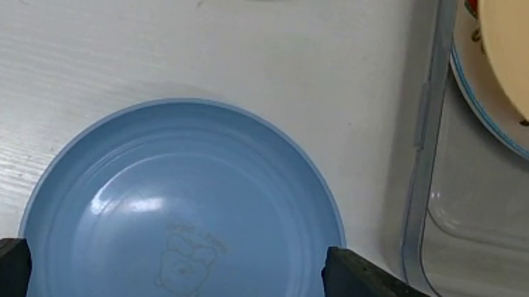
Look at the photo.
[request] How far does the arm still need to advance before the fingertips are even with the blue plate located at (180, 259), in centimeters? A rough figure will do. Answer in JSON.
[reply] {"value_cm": 11}
